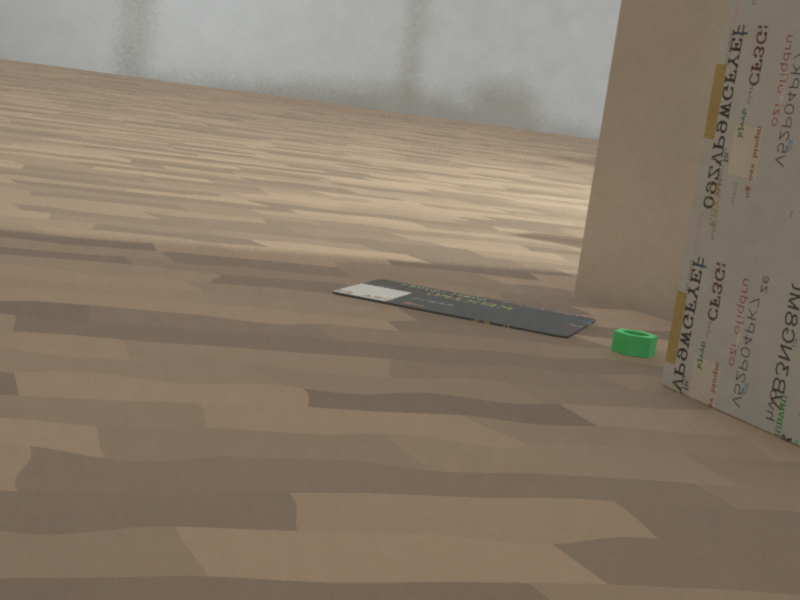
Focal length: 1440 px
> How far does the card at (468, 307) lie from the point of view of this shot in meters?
0.518m
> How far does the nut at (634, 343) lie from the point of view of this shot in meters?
0.467m
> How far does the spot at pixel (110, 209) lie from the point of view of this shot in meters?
0.668m
